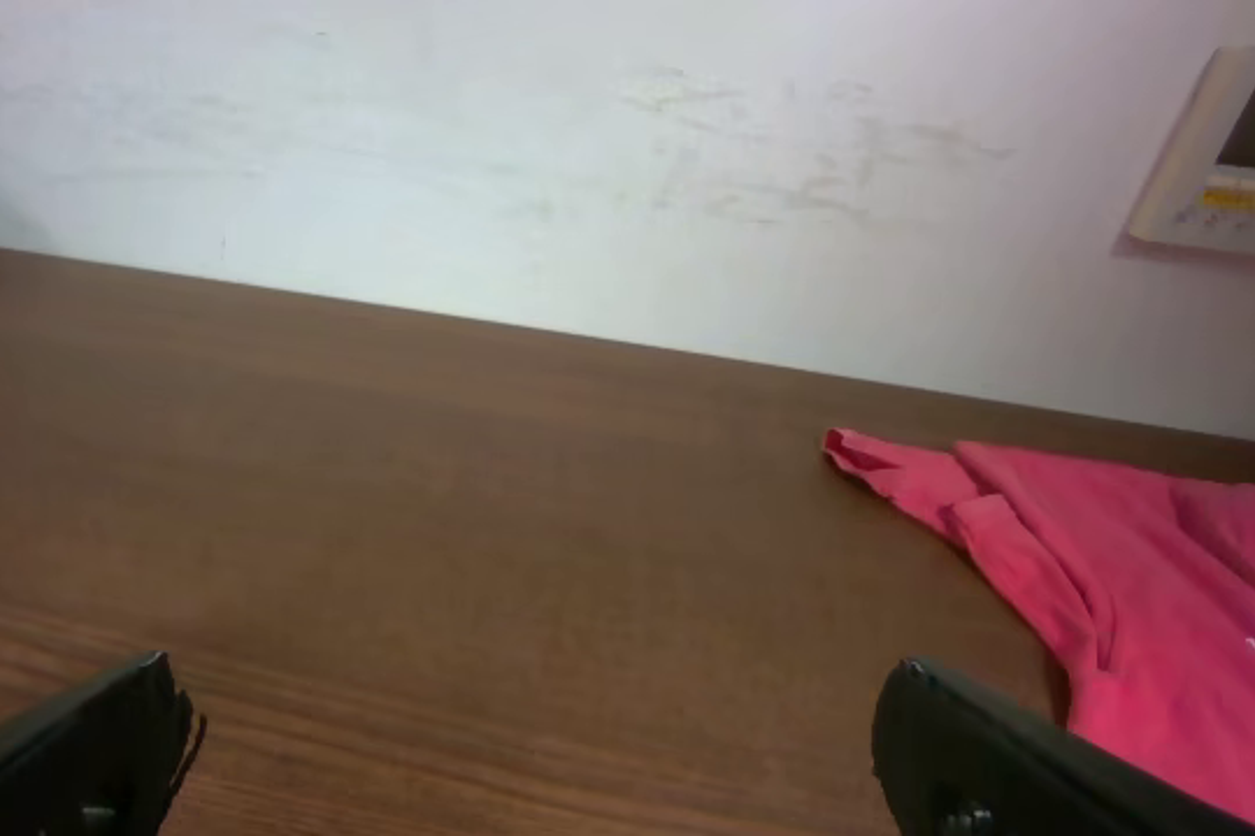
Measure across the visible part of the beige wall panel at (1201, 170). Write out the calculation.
Real size ≈ 11.1 cm
Endpoints: (1201, 77), (1201, 247)
Apparent size = 247 - 77 = 170 px
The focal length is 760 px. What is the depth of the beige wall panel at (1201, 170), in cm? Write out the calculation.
Depth = focal length · real size / apparent size = 760 · 11.1 / 170 = 49.6 cm
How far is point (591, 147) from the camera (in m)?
0.558
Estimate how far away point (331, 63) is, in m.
0.556
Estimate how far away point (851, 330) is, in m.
0.594
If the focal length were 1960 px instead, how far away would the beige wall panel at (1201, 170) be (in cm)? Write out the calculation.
Depth = focal length · real size / apparent size = 1960 · 11.1 / 170 = 128.0 cm
